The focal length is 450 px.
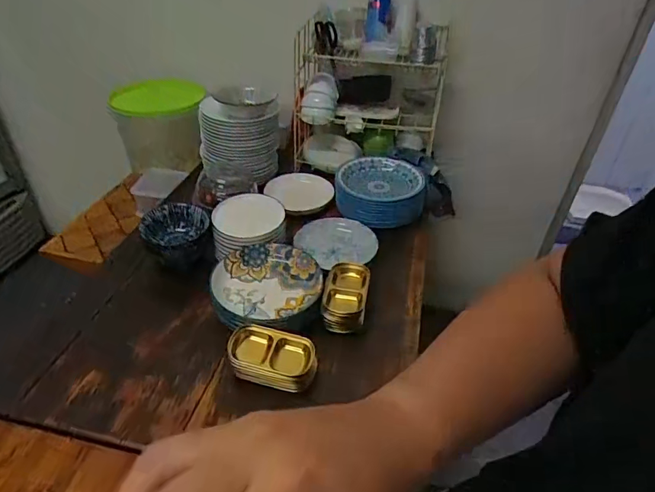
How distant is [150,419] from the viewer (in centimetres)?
80.2

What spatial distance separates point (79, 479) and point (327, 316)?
0.481 m

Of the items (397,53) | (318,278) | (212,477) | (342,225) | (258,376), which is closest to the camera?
(212,477)

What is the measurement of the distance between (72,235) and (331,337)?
90.7 cm

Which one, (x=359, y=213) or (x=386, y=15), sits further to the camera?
(x=386, y=15)

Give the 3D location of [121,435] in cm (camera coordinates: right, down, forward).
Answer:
(-33.8, 31.1, 73.8)

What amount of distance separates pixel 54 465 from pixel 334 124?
104.6 cm

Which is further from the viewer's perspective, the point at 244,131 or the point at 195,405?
the point at 244,131

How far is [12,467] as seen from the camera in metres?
0.697

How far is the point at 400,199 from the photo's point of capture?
4.031 feet

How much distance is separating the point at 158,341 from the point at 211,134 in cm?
68.8

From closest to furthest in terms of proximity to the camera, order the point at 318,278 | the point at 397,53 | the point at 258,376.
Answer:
the point at 258,376 < the point at 318,278 < the point at 397,53

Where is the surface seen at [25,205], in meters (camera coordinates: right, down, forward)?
(-1.401, -0.188, 2.091)

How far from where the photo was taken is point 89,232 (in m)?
1.329

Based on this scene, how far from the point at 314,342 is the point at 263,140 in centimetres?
75.3

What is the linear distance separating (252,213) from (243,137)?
1.240ft

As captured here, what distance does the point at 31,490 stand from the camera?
0.688 meters

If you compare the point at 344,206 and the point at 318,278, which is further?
the point at 344,206

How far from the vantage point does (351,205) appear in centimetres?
120.5

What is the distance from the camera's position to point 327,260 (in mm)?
1112

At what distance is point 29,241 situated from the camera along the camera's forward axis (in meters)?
2.083

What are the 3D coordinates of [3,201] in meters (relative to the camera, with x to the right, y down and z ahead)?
(-1.455, -0.201, 2.025)

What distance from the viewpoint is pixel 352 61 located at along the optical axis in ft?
4.382
